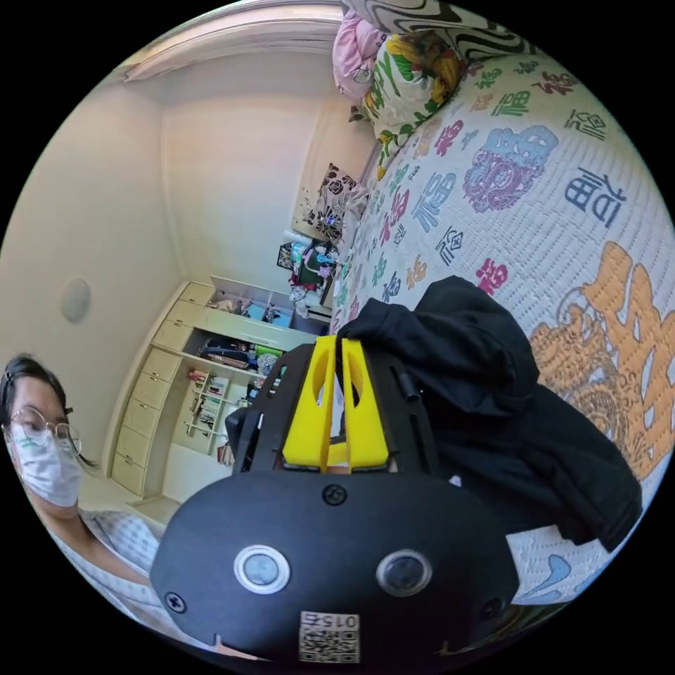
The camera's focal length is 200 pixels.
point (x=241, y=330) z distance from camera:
8.3 feet
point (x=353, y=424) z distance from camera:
0.2 feet
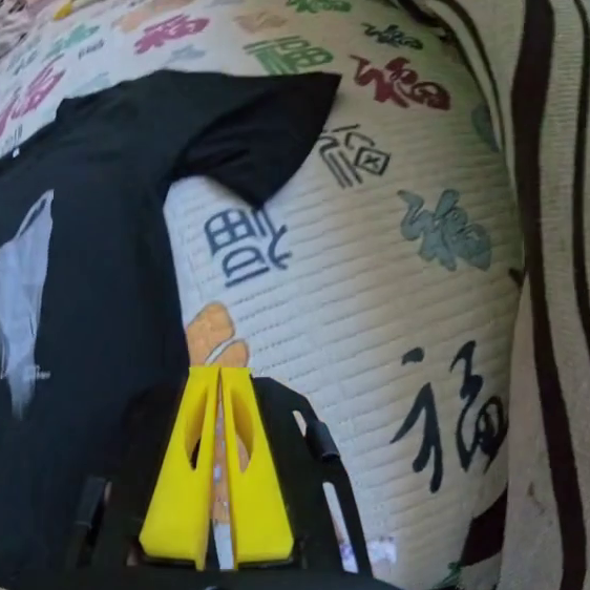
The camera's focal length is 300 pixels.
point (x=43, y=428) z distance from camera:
0.6 feet
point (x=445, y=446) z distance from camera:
0.6 feet
